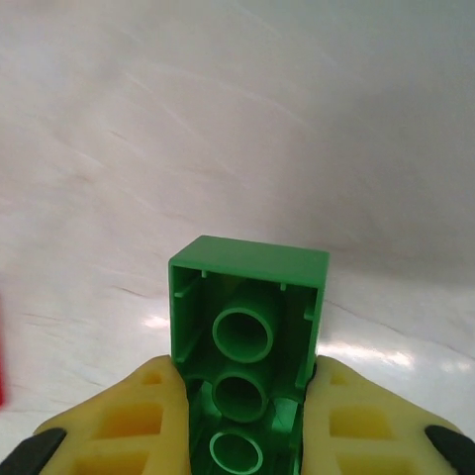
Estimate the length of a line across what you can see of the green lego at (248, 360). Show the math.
Physical span ≈ 3.0 cm
Endpoints: (172, 350), (313, 369)
Apparent span = sqrt((313 - 172)^2 + (369 - 350)^2) = 142 px
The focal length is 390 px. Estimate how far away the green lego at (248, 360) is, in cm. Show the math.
Distance from the camera = focal length * physical span / apparent span = 390 * 3.0 / 142 = 8.2 cm
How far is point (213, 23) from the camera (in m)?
0.119
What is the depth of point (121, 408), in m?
0.070
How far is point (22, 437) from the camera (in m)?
0.201
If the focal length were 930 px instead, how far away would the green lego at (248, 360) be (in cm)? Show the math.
Distance from the camera = focal length * physical span / apparent span = 930 * 3.0 / 142 = 19.6 cm
